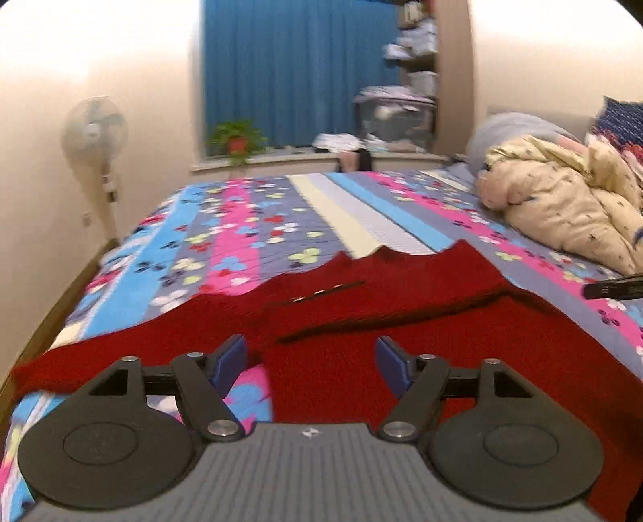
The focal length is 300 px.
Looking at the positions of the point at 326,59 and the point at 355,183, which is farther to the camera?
the point at 326,59

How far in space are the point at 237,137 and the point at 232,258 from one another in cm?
168.8

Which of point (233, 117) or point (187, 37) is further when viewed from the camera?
point (233, 117)

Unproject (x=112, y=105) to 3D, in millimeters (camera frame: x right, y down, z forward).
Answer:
(-1169, -955, 1263)

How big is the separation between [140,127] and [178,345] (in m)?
1.902

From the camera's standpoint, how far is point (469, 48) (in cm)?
174.9

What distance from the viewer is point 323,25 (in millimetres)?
2050

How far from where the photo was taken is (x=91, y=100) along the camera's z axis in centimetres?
118.4

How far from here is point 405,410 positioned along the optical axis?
0.067m

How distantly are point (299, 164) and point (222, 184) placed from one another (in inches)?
30.38

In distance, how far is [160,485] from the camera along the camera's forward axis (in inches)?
1.51

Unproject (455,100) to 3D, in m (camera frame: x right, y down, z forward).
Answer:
(1.164, -1.370, 1.963)

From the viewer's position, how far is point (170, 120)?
1.658 metres

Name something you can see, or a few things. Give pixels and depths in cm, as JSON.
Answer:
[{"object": "striped floral bedspread", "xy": [240, 233], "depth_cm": 79.7}, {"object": "dark red ribbed knit sweater", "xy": [402, 321], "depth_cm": 40.8}]

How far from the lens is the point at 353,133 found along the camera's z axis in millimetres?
2535

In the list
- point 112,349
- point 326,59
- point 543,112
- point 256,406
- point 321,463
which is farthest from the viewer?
point 326,59

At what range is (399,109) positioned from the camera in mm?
2002

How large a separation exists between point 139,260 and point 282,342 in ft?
1.578
